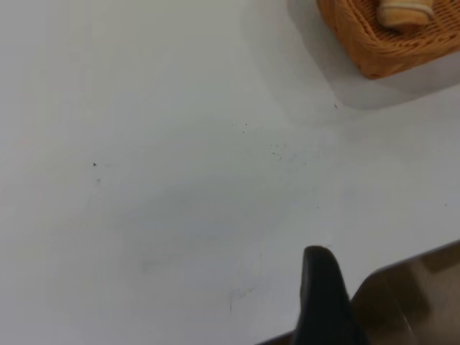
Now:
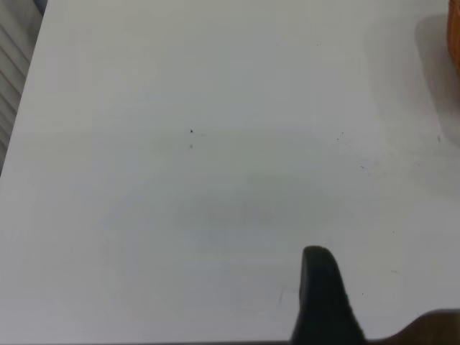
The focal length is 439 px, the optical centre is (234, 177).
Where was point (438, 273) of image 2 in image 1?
[368, 234]
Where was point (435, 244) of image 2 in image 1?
[358, 207]
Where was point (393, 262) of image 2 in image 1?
[326, 236]
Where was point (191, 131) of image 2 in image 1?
[93, 163]
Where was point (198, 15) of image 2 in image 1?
[67, 39]
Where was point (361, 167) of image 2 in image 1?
[273, 152]
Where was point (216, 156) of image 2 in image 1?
[127, 182]
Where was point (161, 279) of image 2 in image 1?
[104, 329]
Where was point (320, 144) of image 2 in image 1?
[228, 141]
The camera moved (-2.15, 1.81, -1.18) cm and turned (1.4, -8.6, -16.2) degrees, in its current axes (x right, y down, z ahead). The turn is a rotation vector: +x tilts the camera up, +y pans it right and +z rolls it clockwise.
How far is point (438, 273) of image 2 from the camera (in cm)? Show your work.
Same point in image 1: (368, 234)
Lens distortion: small
Without the rotation = (368, 234) rotated by (-1.4, 8.6, 16.2) degrees = (419, 295)
Parallax in y = 295 − 273 = 22 px
Pixels from centre = 295 − 177 = 118 px
Depth = (focal length × move down − pixels from centre × move ahead) ÷ parallax = (439 × 1.81 − 118 × (-1.18)) ÷ 22 = (794.59 − (-139.24)) ÷ 22 = 933.83 ÷ 22 = 42.4 cm
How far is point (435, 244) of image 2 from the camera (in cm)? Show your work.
Same point in image 1: (358, 207)
Lens distortion: small
Without the rotation = (358, 207) rotated by (-1.4, 8.6, 16.2) degrees = (416, 265)
Parallax in y = 265 − 244 = 21 px
Pixels from centre = 265 − 177 = 88 px
Depth = (focal length × move down − pixels from centre × move ahead) ÷ parallax = (439 × 1.81 − 88 × (-1.18)) ÷ 21 = (794.59 − (-103.84)) ÷ 21 = 898.43 ÷ 21 = 42.8 cm
